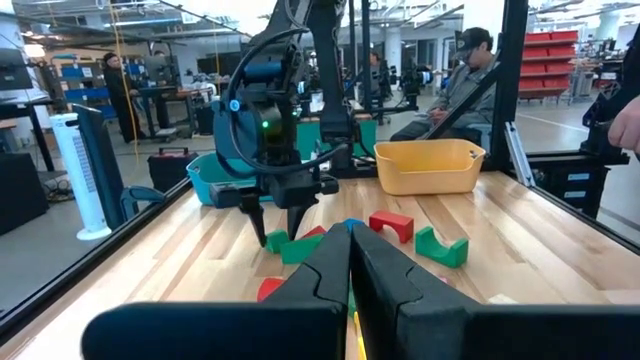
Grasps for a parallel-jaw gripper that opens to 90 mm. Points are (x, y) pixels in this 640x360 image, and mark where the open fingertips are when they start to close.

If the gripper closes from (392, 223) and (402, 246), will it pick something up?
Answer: Yes

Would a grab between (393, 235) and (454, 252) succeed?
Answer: No

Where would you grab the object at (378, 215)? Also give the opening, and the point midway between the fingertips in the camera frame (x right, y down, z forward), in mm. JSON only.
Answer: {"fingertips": [[364, 226], [420, 238]], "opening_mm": 88, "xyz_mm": [104, 74, 488]}

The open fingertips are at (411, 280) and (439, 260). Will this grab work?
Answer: No

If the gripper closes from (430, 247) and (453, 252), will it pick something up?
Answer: No

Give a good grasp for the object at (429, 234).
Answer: [[412, 244], [466, 262]]

